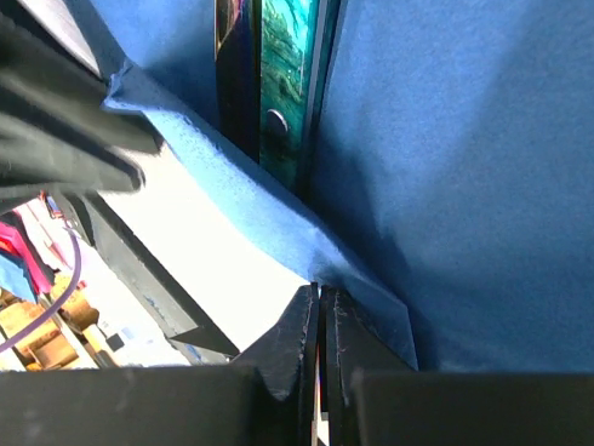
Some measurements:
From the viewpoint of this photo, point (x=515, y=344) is 99 millimeters away.
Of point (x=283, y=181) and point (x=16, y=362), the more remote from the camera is point (x=16, y=362).
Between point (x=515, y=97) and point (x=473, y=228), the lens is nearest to point (x=515, y=97).
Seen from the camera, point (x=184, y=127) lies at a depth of 123 millimeters.
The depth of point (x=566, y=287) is 81 millimeters.
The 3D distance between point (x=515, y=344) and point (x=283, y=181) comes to 68 millimeters.
